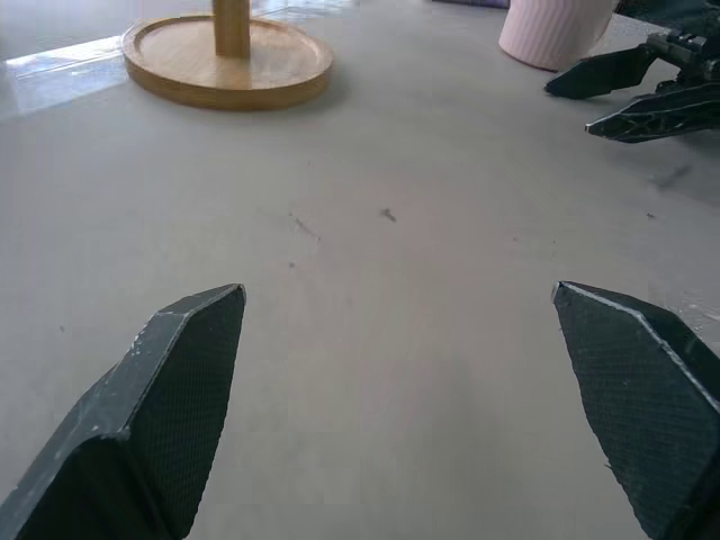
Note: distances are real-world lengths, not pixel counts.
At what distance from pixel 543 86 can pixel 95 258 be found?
346mm

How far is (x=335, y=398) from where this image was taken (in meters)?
0.14

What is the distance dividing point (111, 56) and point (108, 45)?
1.9 centimetres

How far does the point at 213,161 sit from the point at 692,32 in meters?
0.32

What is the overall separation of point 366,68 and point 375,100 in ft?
0.18

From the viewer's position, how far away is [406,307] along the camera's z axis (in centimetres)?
16.6

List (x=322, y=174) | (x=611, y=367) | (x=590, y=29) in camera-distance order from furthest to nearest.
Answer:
(x=590, y=29), (x=322, y=174), (x=611, y=367)

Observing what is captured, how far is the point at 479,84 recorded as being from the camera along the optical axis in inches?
13.35

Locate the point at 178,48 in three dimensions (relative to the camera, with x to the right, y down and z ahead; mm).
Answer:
(-118, -142, 279)

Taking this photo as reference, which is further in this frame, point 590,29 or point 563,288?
point 590,29

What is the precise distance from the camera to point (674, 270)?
20.7cm

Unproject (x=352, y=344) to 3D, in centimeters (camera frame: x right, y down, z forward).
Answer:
(-0.4, 2.5, 15.1)

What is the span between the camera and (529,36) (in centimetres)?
37.2

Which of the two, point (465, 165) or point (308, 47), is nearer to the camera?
point (465, 165)

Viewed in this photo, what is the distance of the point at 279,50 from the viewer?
0.30 metres

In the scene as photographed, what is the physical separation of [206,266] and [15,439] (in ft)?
0.25

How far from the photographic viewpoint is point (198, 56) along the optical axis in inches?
10.89

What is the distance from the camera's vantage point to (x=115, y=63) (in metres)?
0.27

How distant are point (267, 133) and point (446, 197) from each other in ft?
0.34

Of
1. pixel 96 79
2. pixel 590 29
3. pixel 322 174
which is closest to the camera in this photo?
pixel 322 174

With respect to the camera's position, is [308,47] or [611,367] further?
[308,47]

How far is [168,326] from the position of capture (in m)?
0.07

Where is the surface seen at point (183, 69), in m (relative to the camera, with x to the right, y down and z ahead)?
(-0.107, -0.120, 0.260)
